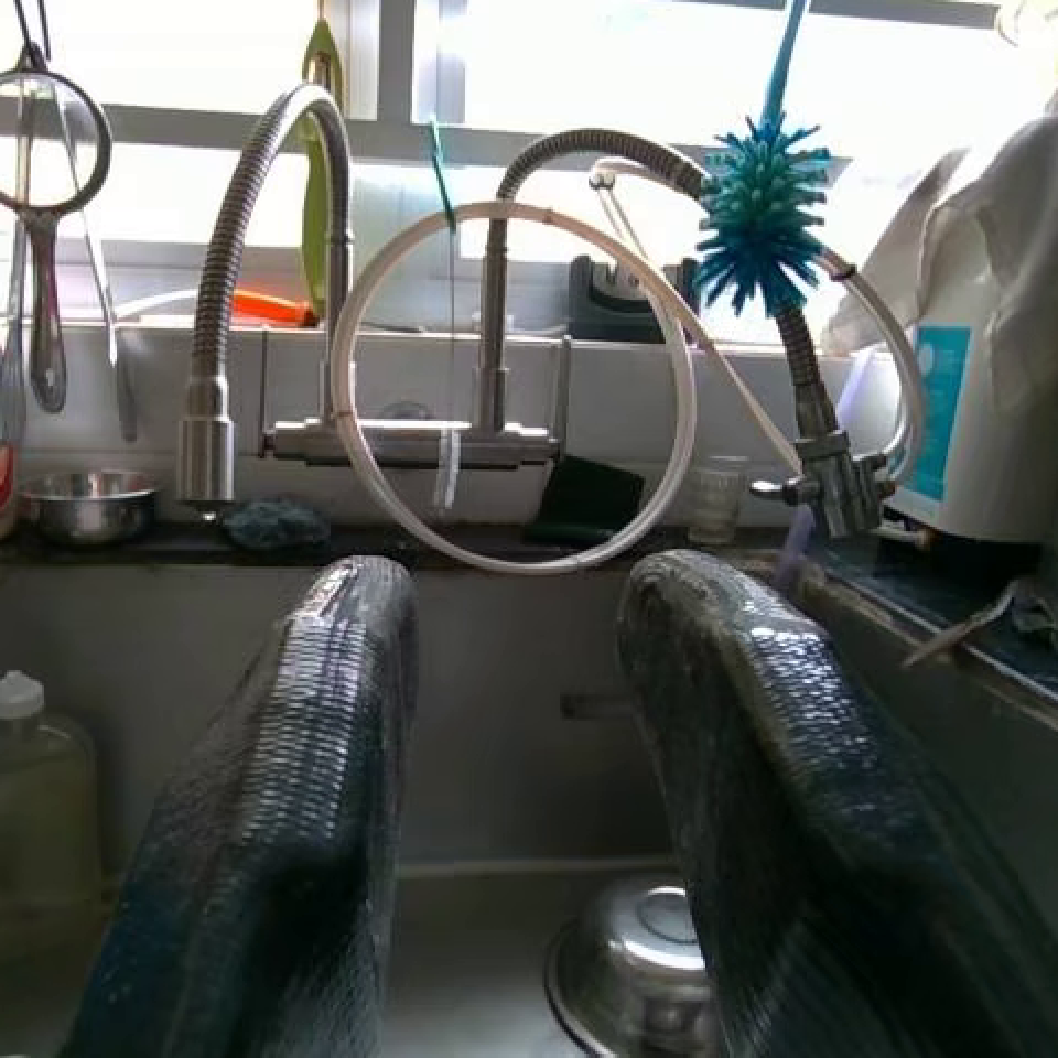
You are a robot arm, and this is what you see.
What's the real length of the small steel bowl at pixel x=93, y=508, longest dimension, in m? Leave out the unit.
0.080

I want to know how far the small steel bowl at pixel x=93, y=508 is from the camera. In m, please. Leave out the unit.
0.524

